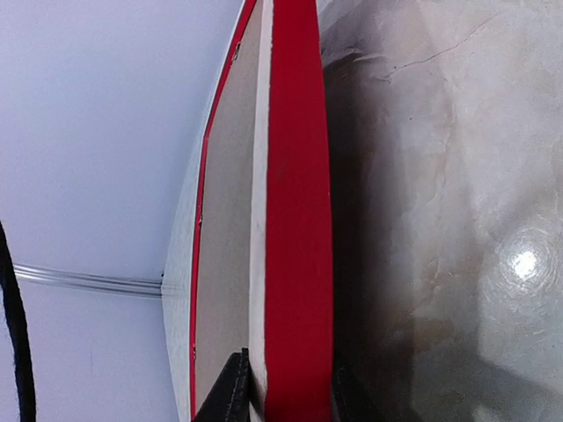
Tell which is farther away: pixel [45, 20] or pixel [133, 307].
pixel [133, 307]
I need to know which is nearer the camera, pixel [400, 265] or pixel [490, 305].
pixel [490, 305]
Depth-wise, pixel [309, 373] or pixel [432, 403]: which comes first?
pixel [309, 373]
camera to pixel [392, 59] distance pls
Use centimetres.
14.9 cm
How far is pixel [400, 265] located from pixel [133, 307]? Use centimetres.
77.7 cm
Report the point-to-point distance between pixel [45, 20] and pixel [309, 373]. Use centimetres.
72.2 cm
